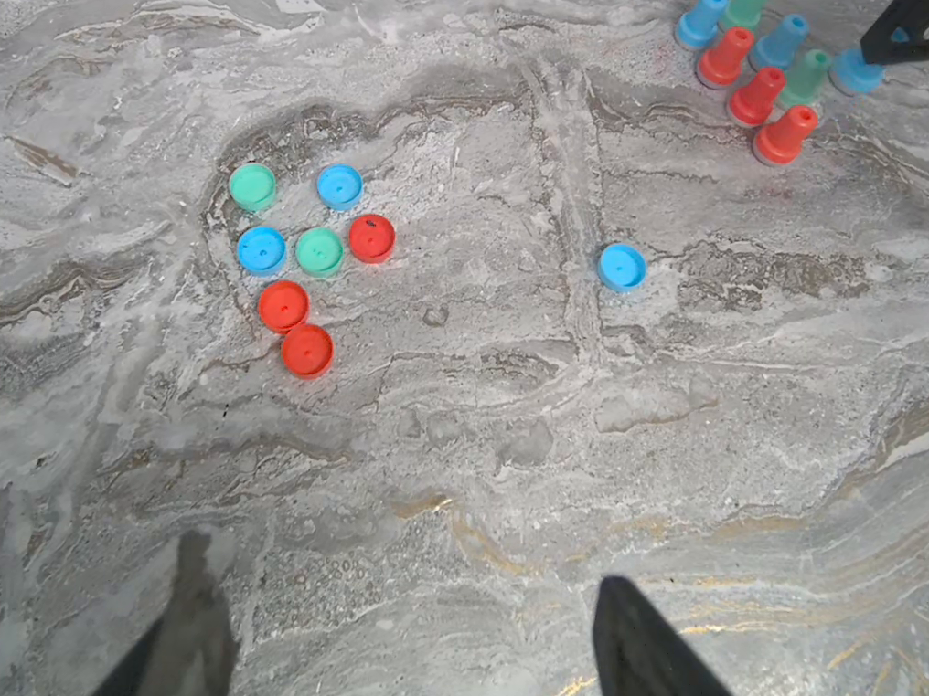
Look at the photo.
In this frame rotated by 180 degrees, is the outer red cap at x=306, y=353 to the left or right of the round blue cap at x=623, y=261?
right

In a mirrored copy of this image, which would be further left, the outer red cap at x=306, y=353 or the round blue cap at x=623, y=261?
the round blue cap

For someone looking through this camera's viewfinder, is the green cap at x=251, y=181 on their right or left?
left

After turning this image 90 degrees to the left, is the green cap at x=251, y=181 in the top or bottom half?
bottom

